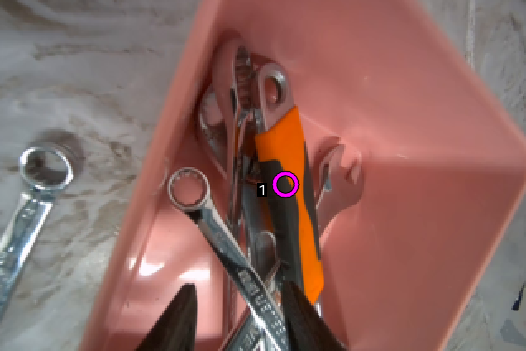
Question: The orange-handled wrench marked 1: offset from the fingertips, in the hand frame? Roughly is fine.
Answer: 0.02 meters to the right, 0.04 meters up, 0.02 meters forward.

